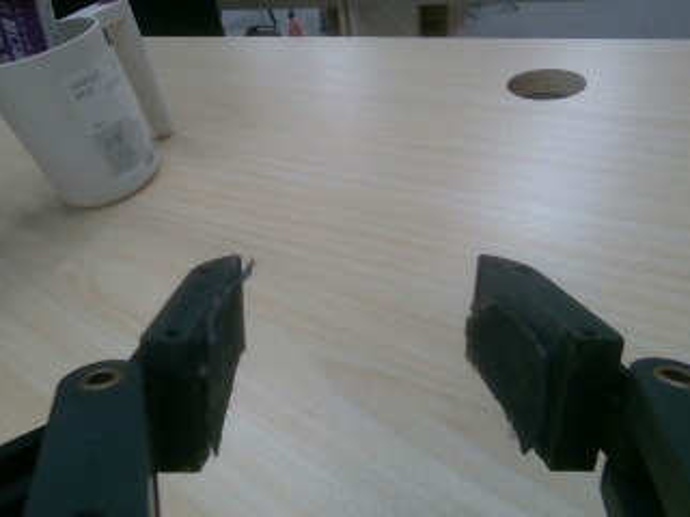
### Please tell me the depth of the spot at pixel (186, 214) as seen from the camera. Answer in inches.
11.0

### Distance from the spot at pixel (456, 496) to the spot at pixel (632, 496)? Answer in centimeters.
9.0

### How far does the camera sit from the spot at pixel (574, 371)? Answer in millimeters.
72

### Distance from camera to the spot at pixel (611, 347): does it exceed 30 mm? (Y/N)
Y.

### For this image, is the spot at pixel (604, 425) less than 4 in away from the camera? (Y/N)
Y.

